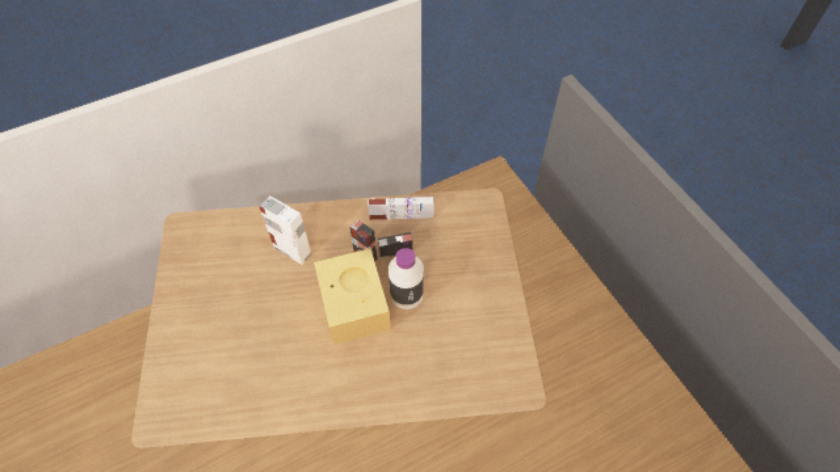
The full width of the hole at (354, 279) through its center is 5 cm.
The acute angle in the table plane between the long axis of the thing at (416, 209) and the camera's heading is 88 degrees.
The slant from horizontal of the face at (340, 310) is 0 degrees.
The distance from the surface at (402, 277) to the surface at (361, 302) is 7 cm.
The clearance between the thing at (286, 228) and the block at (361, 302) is 5 cm.
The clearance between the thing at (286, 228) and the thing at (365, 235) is 7 cm.
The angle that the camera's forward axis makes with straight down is 33 degrees.
